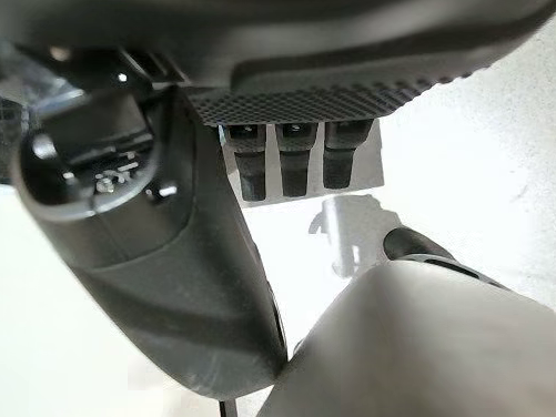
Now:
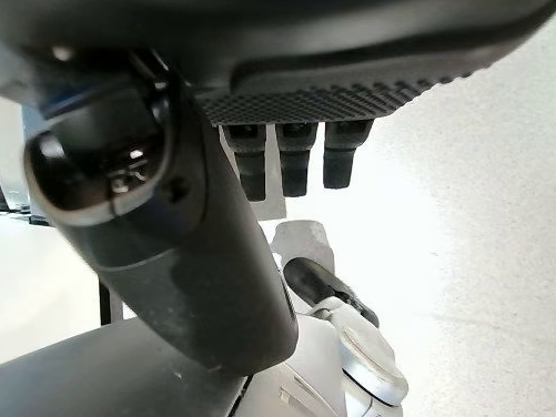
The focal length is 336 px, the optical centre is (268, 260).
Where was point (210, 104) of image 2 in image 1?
on the gripper
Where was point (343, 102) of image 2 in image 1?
on the gripper
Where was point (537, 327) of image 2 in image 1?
out of view
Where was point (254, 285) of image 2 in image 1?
on the gripper
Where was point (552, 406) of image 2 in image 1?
out of view
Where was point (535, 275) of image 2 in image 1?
out of view
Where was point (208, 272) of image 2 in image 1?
on the gripper
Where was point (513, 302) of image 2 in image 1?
out of view
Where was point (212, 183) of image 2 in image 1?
on the gripper
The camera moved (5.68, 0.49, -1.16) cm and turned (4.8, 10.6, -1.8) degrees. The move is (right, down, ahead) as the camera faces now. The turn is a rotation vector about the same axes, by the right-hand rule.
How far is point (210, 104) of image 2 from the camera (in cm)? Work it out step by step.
Same point in image 1: it moves with the camera, so can't triangulate
Depth by eye ≈ 7.0 cm
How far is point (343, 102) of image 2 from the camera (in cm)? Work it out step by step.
Same point in image 1: it moves with the camera, so can't triangulate
Depth by eye ≈ 7.4 cm
